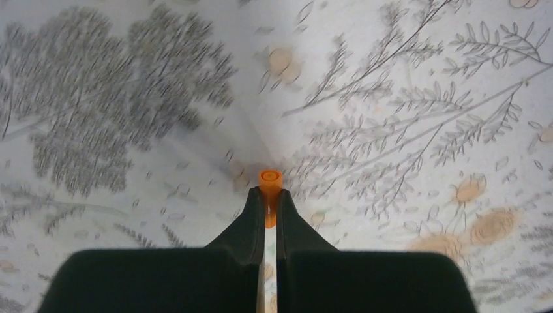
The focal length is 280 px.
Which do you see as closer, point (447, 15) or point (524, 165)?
point (447, 15)

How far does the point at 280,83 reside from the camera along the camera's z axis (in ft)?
0.43

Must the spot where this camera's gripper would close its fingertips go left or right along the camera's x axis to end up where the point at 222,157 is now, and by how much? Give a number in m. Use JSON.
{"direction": "left", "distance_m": 0.027}

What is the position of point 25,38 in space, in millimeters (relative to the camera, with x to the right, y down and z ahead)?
(-107, -51, 117)

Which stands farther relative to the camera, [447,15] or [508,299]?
[508,299]

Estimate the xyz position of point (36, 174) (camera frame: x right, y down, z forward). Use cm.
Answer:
(-12.8, 0.8, 14.7)

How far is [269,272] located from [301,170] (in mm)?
83

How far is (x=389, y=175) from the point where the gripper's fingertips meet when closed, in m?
0.07

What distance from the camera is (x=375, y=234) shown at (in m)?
0.18

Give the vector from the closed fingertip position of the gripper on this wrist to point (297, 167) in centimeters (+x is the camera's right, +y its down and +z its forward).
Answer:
(1.3, -1.4, 0.3)

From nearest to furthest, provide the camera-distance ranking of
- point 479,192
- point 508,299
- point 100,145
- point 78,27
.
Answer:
point 78,27 < point 100,145 < point 479,192 < point 508,299

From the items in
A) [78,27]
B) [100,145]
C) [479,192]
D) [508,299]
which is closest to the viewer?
[78,27]

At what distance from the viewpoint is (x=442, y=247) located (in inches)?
7.29

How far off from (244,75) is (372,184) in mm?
92

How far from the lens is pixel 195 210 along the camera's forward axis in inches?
6.40

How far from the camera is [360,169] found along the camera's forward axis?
15.4 cm

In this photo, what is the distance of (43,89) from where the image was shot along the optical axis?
0.418 feet

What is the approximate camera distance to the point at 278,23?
11.9 centimetres

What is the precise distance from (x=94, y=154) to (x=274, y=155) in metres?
0.09

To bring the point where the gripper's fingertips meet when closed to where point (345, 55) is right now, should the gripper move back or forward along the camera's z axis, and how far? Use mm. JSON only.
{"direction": "back", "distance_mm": 23}

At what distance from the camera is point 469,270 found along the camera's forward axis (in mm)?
197

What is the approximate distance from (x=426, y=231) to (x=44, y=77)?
0.22m

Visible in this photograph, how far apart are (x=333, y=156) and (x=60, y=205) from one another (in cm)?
15.5

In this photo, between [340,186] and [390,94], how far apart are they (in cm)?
5.6

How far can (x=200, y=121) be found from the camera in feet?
0.45

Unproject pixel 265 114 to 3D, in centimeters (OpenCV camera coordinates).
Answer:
(-0.6, -2.2, 13.7)

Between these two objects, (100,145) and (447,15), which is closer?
(447,15)
